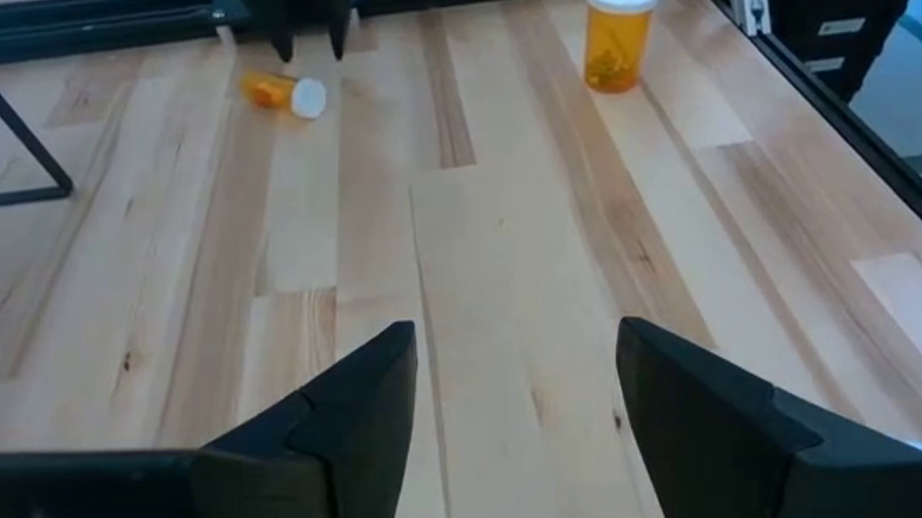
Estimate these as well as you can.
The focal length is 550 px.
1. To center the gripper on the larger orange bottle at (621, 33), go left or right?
right
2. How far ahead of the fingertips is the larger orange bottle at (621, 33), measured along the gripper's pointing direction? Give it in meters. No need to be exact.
0.29
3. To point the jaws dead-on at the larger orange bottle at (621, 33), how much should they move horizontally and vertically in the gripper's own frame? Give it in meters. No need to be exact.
0.09 right and 0.07 up
